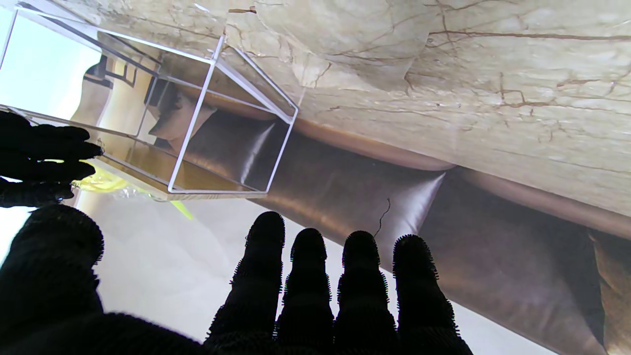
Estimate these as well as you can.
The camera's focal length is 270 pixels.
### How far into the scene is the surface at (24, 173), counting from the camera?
241mm

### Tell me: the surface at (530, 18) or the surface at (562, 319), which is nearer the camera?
the surface at (530, 18)

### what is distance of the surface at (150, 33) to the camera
381mm

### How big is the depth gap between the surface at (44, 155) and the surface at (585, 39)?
135mm

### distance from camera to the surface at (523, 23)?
121mm

